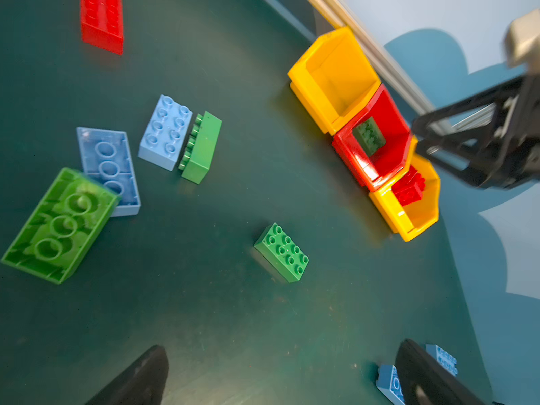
Q: To crop this photo so the green lego @ [51, 245] is cut out but the light blue lego @ [161, 144] stays in, which side should be trimmed: right or left?
A: left
Q: If the arm adds an item to the left end of the row formed by the green brick @ [194, 165] and the green lego @ [51, 245], which one does it go next to, the green brick @ [194, 165] or the green lego @ [51, 245]?
A: the green lego
Q: Turn this photo upside down. Is the gripper then to the right or left of the light blue lego @ [161, 144]?
A: left
Q: Moving straight at a fixed speed, which of the green lego @ [51, 245] or the light blue lego @ [161, 144] would take the camera fewer seconds to touch?
A: the green lego
